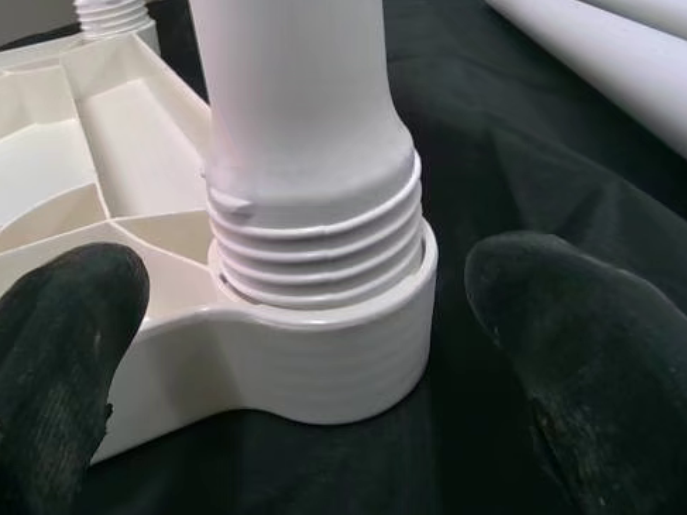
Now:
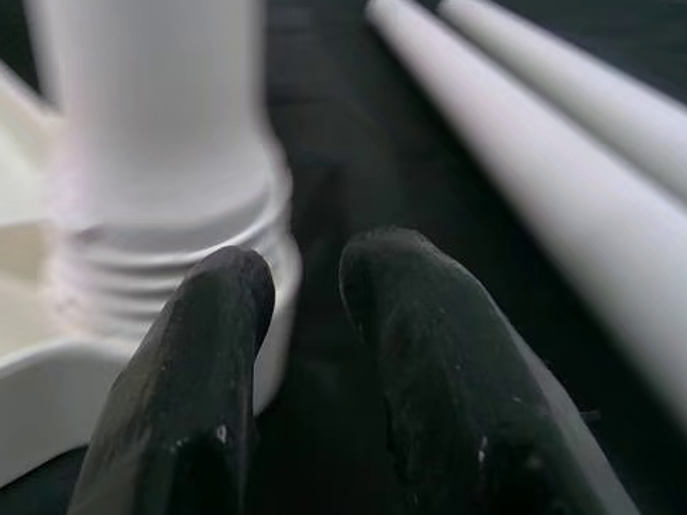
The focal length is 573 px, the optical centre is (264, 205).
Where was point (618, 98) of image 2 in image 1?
out of view
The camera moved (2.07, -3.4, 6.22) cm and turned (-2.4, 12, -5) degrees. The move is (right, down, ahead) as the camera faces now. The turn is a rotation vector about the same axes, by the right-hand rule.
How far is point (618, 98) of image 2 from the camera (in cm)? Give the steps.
In image 1: out of view, so can't triangulate
Estimated depth ≈ 23.3 cm
